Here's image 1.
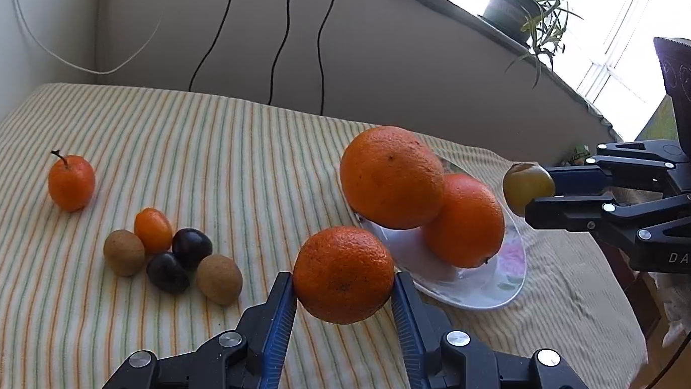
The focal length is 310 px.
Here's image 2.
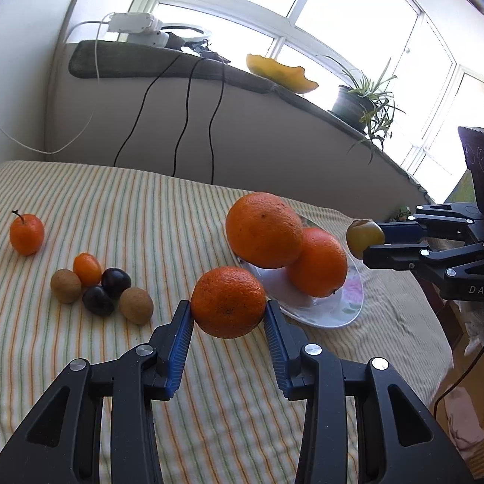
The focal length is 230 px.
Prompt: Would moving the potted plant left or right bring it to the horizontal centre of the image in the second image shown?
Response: Left.

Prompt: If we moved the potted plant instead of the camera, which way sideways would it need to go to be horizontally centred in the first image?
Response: Left.

